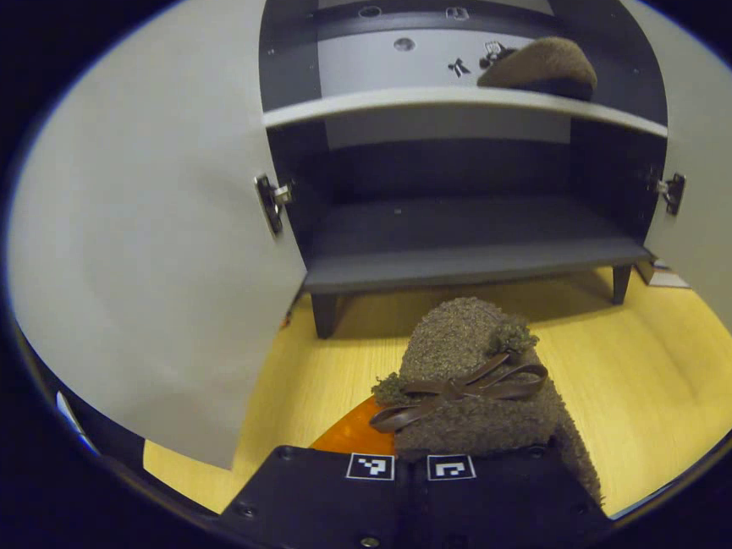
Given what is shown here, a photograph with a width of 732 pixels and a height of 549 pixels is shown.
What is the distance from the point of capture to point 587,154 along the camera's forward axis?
30.7 centimetres

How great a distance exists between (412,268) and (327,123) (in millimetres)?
366

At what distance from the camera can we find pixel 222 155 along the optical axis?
0.153m

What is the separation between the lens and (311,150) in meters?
0.349

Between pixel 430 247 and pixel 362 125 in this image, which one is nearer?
pixel 430 247

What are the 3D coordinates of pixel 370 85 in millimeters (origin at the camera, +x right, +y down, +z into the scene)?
(-14, -380, 373)

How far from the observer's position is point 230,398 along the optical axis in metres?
0.149

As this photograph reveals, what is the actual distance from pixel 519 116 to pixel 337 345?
55.1 centimetres

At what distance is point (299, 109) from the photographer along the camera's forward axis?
18.8 centimetres

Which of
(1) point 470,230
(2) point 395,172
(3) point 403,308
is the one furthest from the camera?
(2) point 395,172

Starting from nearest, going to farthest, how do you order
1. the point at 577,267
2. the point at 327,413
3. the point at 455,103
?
the point at 455,103 → the point at 577,267 → the point at 327,413

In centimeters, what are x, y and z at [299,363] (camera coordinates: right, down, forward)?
(-9.5, 13.5, 34.3)

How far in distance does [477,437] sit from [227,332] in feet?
0.529

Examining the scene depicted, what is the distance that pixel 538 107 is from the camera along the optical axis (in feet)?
0.500

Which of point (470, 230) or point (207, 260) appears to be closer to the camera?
point (207, 260)

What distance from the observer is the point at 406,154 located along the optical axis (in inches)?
17.46

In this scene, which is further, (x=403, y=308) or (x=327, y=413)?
(x=403, y=308)

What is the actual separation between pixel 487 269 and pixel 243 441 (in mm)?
369

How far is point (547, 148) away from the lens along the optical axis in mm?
383

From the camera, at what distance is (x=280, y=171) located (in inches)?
9.58

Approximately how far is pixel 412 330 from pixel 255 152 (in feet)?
0.986

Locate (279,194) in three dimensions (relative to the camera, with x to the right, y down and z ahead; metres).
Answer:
(-0.082, -0.081, 0.229)

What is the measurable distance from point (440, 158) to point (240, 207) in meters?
0.386
